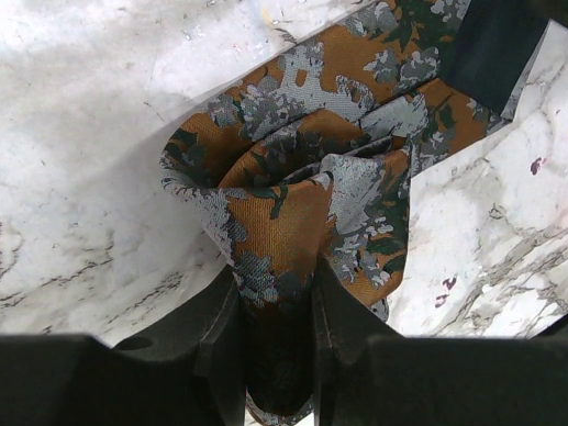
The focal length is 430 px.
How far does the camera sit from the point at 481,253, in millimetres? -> 238mm
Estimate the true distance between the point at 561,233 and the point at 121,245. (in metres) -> 0.258m
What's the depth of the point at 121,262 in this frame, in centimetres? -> 15.5cm
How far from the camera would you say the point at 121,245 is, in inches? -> 6.0in
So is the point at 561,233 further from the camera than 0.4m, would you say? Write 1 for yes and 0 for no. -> 0
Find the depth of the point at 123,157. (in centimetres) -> 14.1cm
